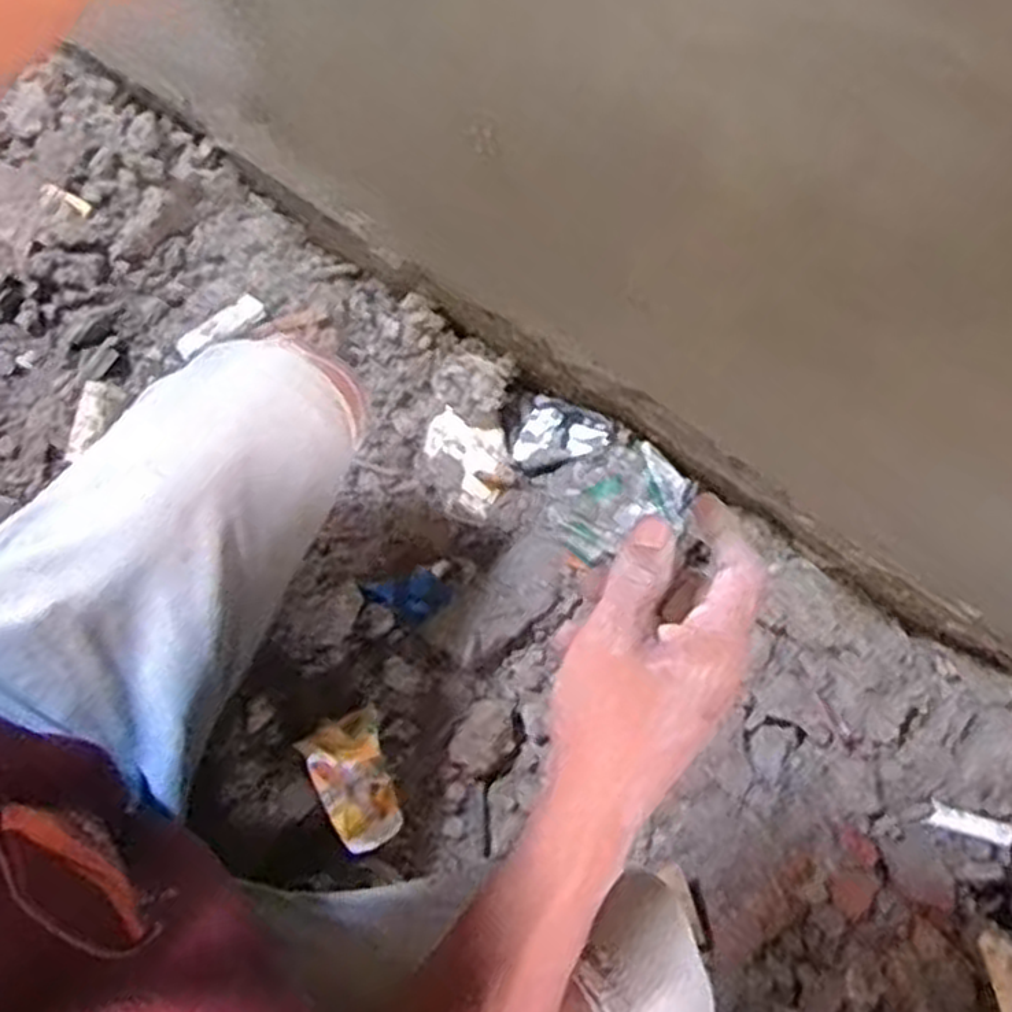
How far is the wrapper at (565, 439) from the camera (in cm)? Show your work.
Edges: (505, 434), (616, 434)
Real size ≈ 9.9 cm
Apparent size = 616 - 505 = 111 px
Focal length ≈ 1000 px
Distance = focal length · real size / apparent size = 1000 · 9.9 / 111 = 89.2 cm
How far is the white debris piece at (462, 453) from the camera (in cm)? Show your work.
Edges: (424, 433), (512, 476)
Real size ≈ 8.9 cm
Apparent size = √((512 - 424)² + (476 - 433)²) = 98 px
Distance = focal length · real size / apparent size = 1000 · 8.9 / 98 = 90.8 cm
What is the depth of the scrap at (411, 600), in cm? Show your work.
Edges: (365, 601), (442, 578)
Real size ≈ 6.8 cm
Apparent size = √((442 - 365)² + (601 - 578)²) = 80 px
Distance = focal length · real size / apparent size = 1000 · 6.8 / 80 = 85.0 cm
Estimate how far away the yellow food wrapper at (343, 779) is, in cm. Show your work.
Edges: (330, 720), (385, 844)
Real size ≈ 10.5 cm
Apparent size = √((385 - 330)² + (844 - 720)²) = 136 px
Distance = focal length · real size / apparent size = 1000 · 10.5 / 136 = 77.2 cm
